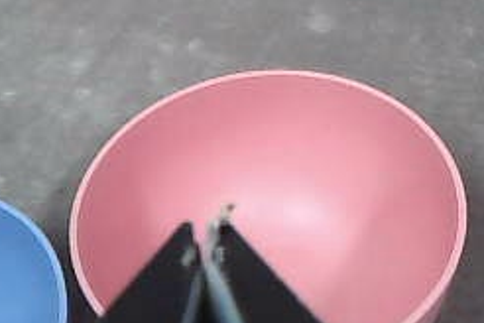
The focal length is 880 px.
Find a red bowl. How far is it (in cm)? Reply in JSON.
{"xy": [343, 190], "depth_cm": 39.7}
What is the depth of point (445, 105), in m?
0.459
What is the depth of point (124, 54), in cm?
52.2
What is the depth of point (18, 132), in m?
0.483
